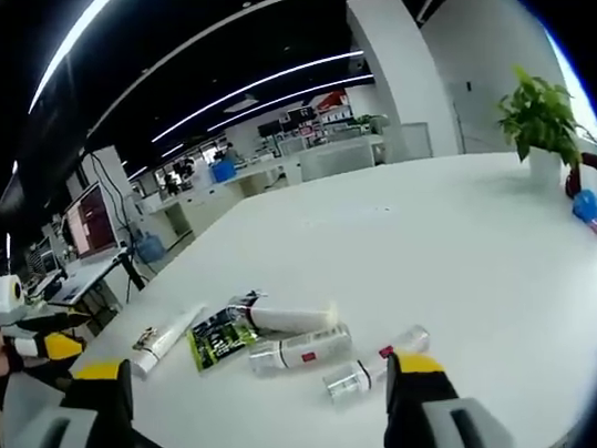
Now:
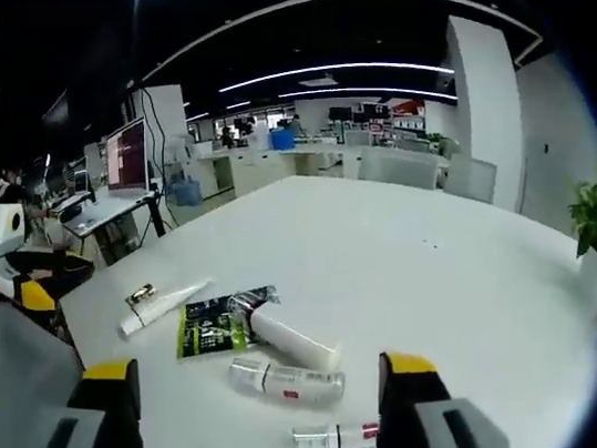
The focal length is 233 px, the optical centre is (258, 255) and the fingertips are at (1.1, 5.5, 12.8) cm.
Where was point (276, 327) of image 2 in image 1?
[274, 313]
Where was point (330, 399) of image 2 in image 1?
[342, 349]
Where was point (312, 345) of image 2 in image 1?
[310, 314]
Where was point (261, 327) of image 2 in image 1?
[262, 319]
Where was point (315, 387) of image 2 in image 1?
[325, 342]
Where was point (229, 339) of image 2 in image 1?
[239, 341]
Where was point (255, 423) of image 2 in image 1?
[288, 393]
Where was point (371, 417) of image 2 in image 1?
[383, 343]
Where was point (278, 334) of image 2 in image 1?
[278, 318]
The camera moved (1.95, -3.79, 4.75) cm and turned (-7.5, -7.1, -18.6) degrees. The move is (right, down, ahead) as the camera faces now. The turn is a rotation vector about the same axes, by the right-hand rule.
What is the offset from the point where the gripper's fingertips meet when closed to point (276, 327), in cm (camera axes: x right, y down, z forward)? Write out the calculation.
Match in image 1: (274, 313)
Lens distortion: small
Without the rotation = (274, 313) rotated by (7.5, 7.1, 18.6) degrees = (288, 289)
Shift in y = 289 − 327 = -38 px
Pixels from centre = 289 − 255 = 34 px
Depth = (focal length × move down − pixels from centre × move ahead) / shift = (233 × (-3.79) − 34 × 4.75) / (-38) = (-883.07 − 161.5) / (-38) = -1044.57 / (-38) = 27.5 cm
Right of the camera ≈ 2.2 cm
Down from the camera ≈ 8.7 cm
From the fingertips = (right, down, depth) − fingertips = (2.2, 8.7, 27.5) − (1.1, 5.5, 12.8) = (1.1, 3.2, 14.7) cm
Between the fingers? no
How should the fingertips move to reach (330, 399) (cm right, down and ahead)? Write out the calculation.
Match in image 1: (342, 349)
Lens distortion: too large to triangulate
Depth by eye ≈ 19.4 cm
Right of the camera ≈ 7.3 cm
Down from the camera ≈ 14.5 cm
From the fingertips = (right, down, depth) − fingertips = (7.3, 14.5, 19.4) − (1.1, 5.5, 12.8) = (6.2, 9.0, 6.6) cm
Between the fingers? no
